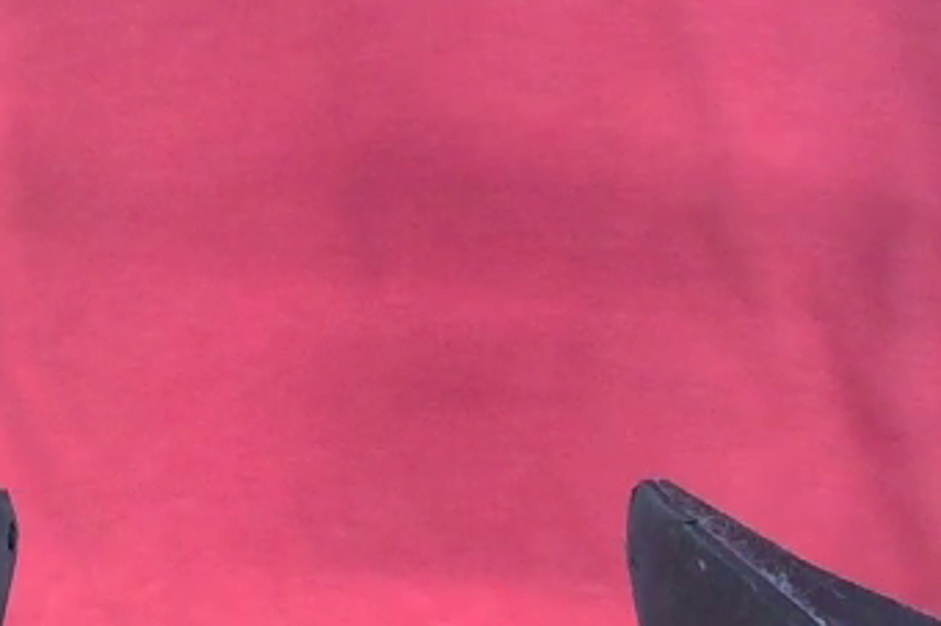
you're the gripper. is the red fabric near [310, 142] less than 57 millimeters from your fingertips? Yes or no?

No.

